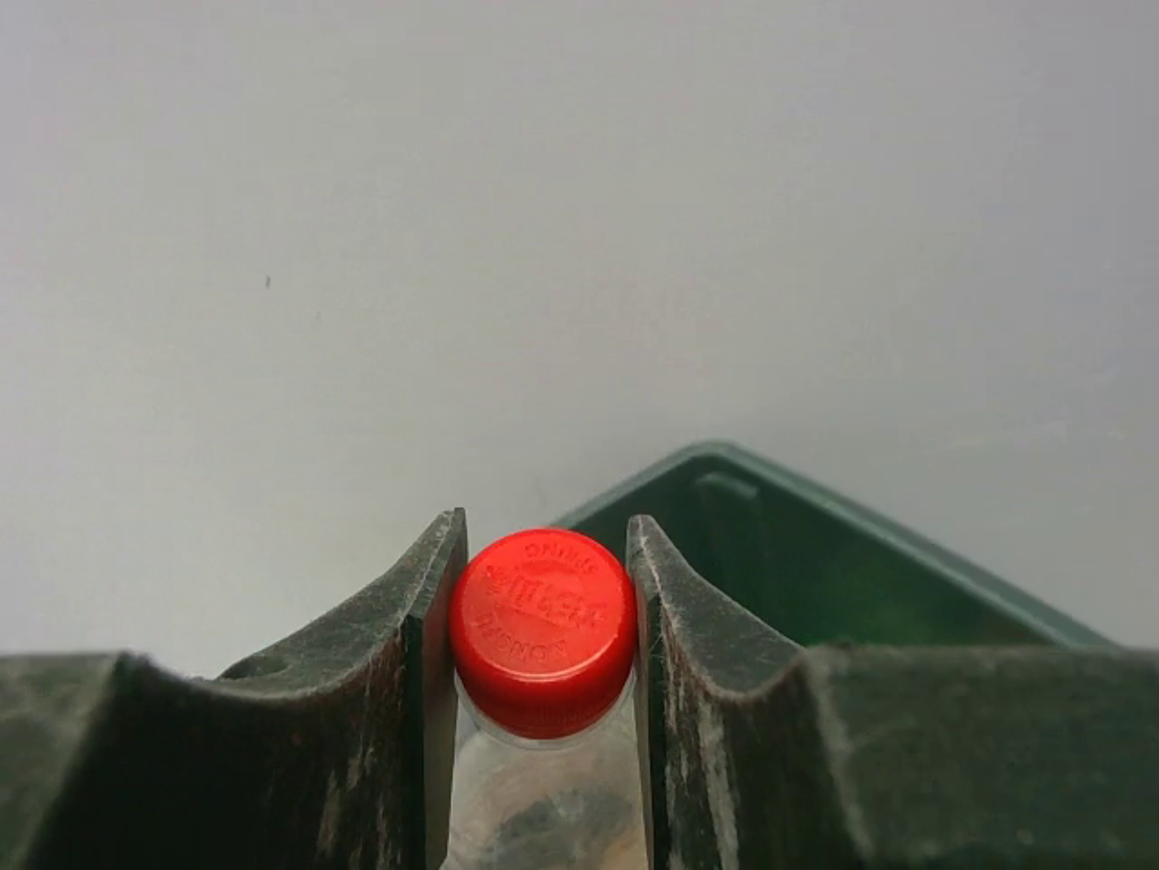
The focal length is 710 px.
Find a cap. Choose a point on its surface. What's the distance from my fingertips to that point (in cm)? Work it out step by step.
Where the fingertips would meet: pixel (557, 533), depth ≈ 14.9 cm
Cap: pixel (545, 602), depth ≈ 10.9 cm
Forward = object depth − fingertip depth = 10.9 − 14.9 = -4.0 cm
Right of the fingertips ≈ 0.0 cm
Down from the fingertips ≈ 0.5 cm
Total distance = √(forward² + right² + down²) = √((-4.0)² + 0.0² + 0.5²) = 4.0 cm
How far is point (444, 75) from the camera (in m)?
0.324
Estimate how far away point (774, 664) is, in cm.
7.4
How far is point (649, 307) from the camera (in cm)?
36.5
